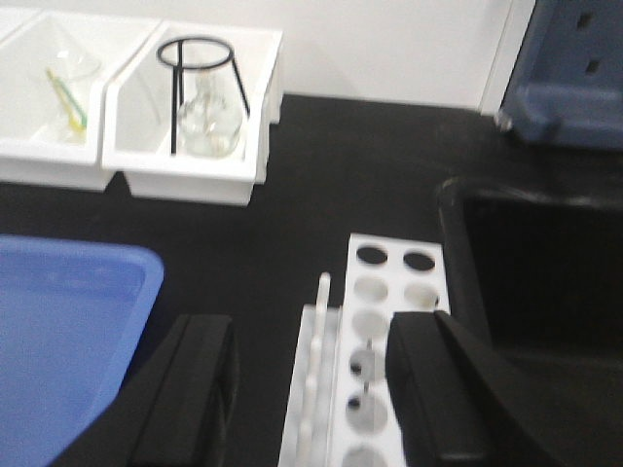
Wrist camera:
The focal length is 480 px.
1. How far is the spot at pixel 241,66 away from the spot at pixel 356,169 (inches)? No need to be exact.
8 inches
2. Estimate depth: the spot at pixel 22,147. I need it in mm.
489 millimetres
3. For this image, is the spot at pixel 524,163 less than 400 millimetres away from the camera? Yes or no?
No
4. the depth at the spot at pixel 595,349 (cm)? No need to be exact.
70 centimetres
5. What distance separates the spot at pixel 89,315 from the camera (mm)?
413 millimetres
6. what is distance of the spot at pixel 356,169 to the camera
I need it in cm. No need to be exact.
59 centimetres
